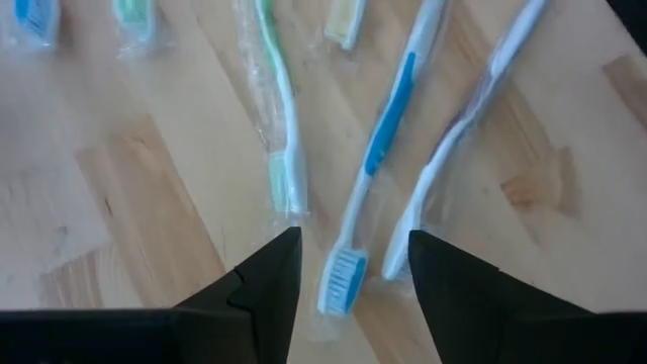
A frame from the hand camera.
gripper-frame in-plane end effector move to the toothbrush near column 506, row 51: right 0.101m; up 0.064m
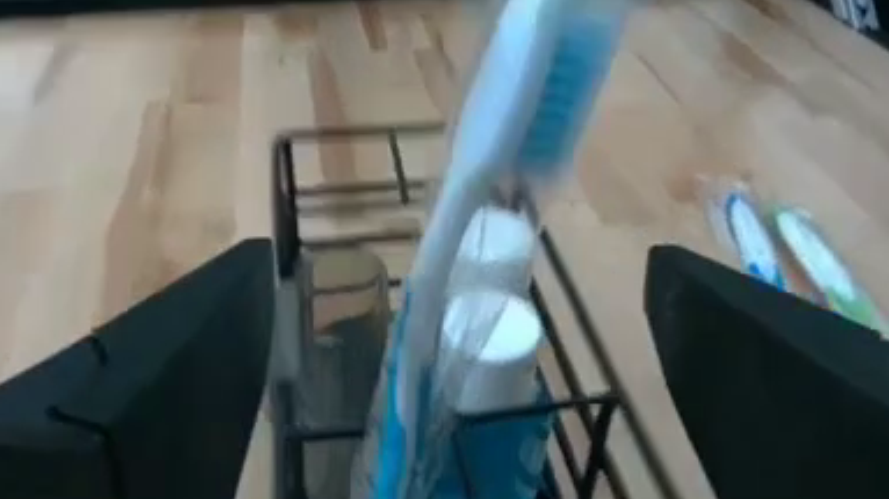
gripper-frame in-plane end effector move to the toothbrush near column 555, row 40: right 0.016m; up 0.029m
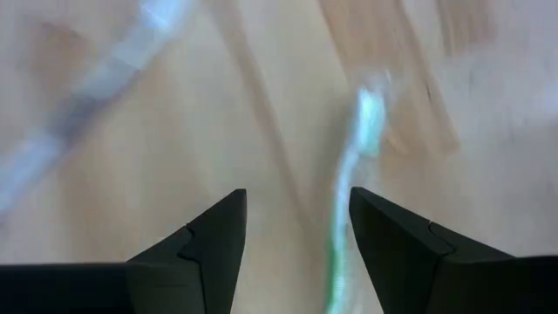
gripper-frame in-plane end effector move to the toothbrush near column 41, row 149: left 0.134m; up 0.006m
